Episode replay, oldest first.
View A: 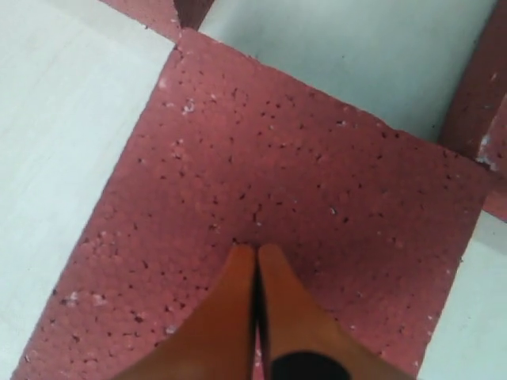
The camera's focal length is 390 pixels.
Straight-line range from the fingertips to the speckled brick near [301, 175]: 3.4 cm.
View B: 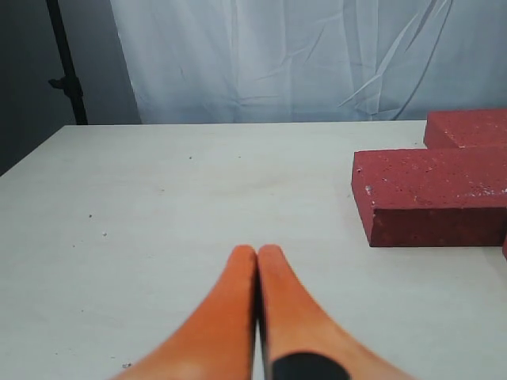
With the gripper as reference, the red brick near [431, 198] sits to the right.
